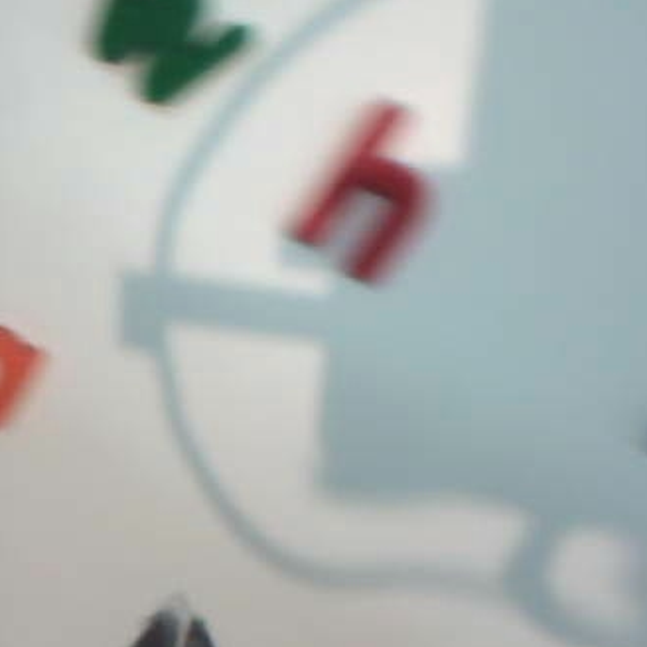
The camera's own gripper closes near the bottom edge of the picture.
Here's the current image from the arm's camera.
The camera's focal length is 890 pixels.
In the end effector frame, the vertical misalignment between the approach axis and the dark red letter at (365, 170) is 1.3 centimeters up.
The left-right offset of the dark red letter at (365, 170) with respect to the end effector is 2.7 centimeters right.
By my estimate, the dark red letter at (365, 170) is 16.9 centimeters from the camera.
